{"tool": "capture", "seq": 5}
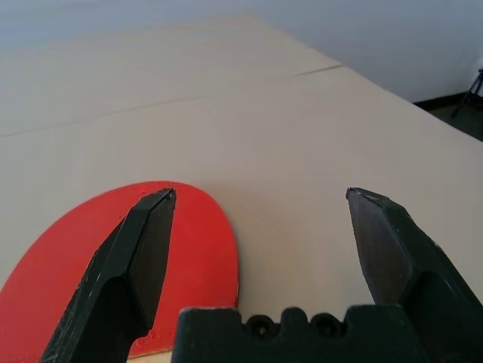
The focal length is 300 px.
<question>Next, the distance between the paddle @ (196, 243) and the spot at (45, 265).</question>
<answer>9.7 centimetres</answer>
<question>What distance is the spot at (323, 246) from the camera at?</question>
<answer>19.1 centimetres</answer>
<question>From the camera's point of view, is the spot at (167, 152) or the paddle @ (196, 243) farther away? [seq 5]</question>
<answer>the spot at (167, 152)</answer>
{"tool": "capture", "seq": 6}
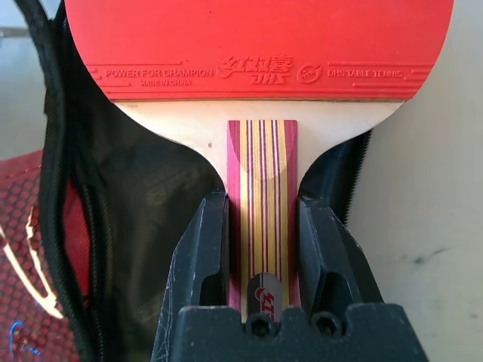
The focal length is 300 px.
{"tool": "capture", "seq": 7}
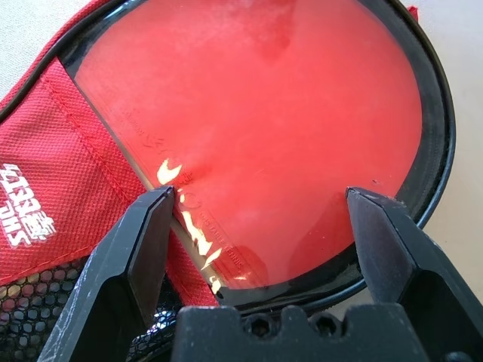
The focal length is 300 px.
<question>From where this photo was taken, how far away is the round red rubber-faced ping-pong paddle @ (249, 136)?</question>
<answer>12.9 centimetres</answer>
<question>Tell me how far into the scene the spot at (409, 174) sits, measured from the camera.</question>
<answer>12.9 centimetres</answer>
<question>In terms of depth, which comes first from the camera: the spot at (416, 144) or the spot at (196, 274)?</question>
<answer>the spot at (196, 274)</answer>
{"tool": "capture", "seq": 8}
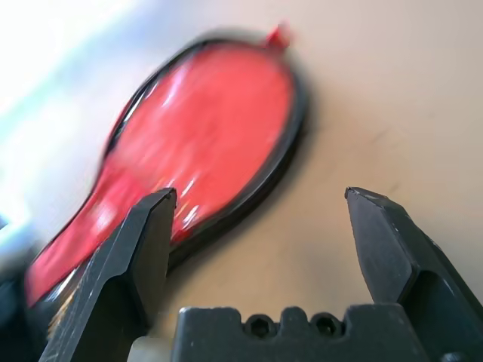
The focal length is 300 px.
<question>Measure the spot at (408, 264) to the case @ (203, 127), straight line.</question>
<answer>19.7 centimetres</answer>
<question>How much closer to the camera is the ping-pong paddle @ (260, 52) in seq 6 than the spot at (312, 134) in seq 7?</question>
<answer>2.8 centimetres</answer>
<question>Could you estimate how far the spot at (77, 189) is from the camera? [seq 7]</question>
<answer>10.7 centimetres</answer>
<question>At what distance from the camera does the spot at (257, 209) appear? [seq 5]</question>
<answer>22.4 centimetres</answer>
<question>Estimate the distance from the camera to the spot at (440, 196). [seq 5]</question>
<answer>21.2 centimetres</answer>
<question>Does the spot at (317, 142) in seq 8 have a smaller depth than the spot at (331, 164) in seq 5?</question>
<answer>yes</answer>
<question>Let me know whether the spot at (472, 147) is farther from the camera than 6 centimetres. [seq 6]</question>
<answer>yes</answer>
